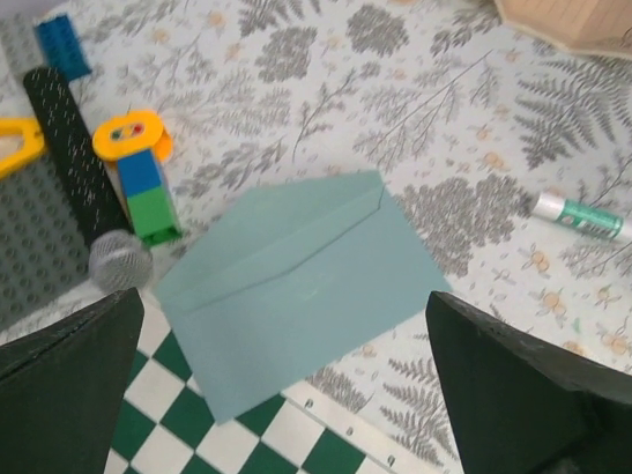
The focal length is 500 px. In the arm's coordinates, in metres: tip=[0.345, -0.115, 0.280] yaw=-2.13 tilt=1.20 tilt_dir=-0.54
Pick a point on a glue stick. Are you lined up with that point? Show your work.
Glue stick: pixel (599, 223)
Where the gripper would land, going straight down: (302, 368)
Offset right in the image: about 0.244 m
Offset up in the image: about 0.113 m
Image right, in the arm's axes = (cos(yaw), sin(yaw)) = (cos(-2.13), sin(-2.13)) = (-0.531, -0.848)
Image up, in the arm's axes = (-sin(yaw), cos(yaw)) = (0.848, -0.531)
Move = offset right * image right + offset up * image up = 0.244 * (-0.531, -0.848) + 0.113 * (0.848, -0.531) = (-0.034, -0.267) m
New position = tip + move = (0.345, -0.115) + (-0.034, -0.267) = (0.311, -0.382) m
Distance to move = sqrt((-0.034)^2 + (-0.267)^2) = 0.269 m
Lined up (within 0.02 m)? 0.269 >= 0.02, so no
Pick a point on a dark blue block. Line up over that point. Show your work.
Dark blue block: pixel (139, 171)
Where the gripper would land, going straight down: (302, 368)
Offset right in the image: about -0.136 m
Offset up in the image: about 0.161 m
Image right, in the arm's axes = (cos(yaw), sin(yaw)) = (cos(-2.13), sin(-2.13)) = (-0.531, -0.848)
Image up, in the arm's axes = (-sin(yaw), cos(yaw)) = (0.848, -0.531)
Move = offset right * image right + offset up * image up = -0.136 * (-0.531, -0.848) + 0.161 * (0.848, -0.531) = (0.209, 0.030) m
New position = tip + move = (0.345, -0.115) + (0.209, 0.030) = (0.554, -0.085) m
Distance to move = sqrt(0.209^2 + 0.030^2) = 0.211 m
Lined up to begin with (within 0.02 m)? 0.211 >= 0.02, so no
